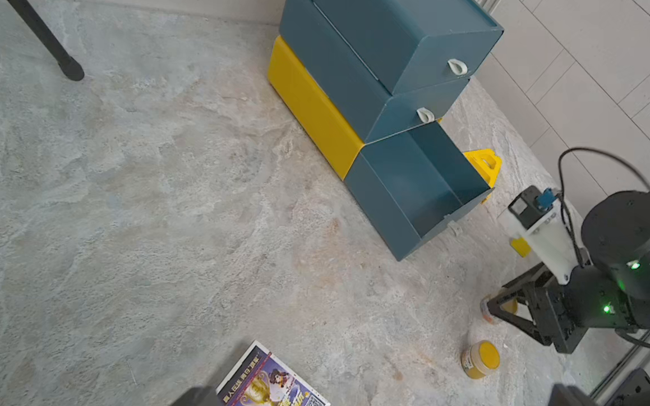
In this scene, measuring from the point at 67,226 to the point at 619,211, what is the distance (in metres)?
0.46

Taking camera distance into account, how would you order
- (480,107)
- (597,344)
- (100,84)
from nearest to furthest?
(100,84) → (597,344) → (480,107)

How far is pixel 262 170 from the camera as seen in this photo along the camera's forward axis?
1.539 feet

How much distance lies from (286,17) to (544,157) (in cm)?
61.1

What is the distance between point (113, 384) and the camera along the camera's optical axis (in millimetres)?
323

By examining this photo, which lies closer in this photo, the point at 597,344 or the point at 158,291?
the point at 158,291

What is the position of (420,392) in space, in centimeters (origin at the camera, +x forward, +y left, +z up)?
(38.7, -10.1, -18.2)

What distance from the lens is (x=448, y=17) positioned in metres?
0.38

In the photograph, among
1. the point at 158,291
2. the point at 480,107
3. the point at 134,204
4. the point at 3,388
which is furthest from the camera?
the point at 480,107

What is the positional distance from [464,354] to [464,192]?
0.23 meters

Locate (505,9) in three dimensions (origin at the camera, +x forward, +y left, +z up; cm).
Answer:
(76.5, -40.7, 40.8)

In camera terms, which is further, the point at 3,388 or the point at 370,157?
the point at 370,157

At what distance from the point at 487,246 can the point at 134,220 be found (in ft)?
1.43

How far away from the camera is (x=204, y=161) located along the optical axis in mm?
450

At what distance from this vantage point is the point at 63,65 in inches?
17.18

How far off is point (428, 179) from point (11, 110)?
1.561 feet

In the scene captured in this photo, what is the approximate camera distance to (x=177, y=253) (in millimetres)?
388

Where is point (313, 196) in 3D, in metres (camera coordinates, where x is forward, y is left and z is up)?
(0.473, 0.010, 0.008)

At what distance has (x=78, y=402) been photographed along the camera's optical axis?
1.026 ft

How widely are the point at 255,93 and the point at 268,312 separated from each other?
0.28 metres

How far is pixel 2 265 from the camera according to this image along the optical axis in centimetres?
34.4

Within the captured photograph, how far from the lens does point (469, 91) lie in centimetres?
75.0

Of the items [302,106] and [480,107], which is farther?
[480,107]
